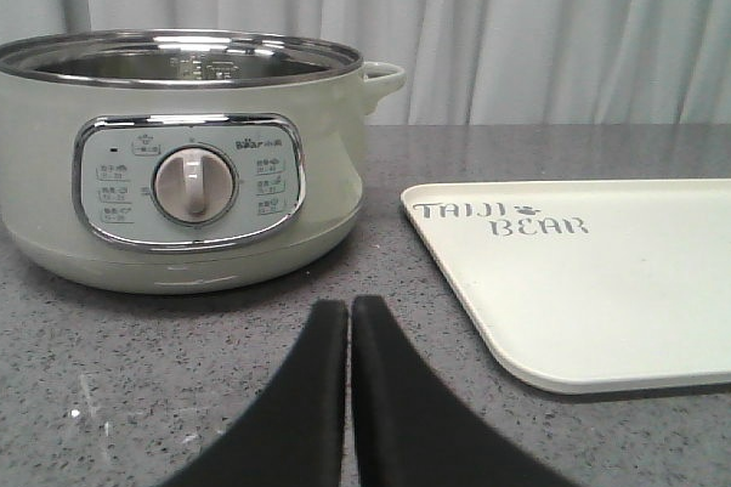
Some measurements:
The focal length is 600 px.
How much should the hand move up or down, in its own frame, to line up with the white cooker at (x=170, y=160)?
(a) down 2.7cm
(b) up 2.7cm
a
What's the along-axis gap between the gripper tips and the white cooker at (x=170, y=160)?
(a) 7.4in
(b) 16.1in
a
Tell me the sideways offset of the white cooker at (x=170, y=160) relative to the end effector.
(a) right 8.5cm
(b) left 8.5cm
b
